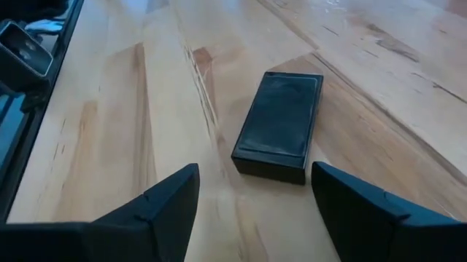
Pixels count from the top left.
Input: Quick one: depth of the black block at pixel (270, 153)? A rough figure will do.
Output: 10 cm
Input: will need to grip the black block at pixel (270, 153), how wide is it
A rough figure will do.
Output: 3 cm
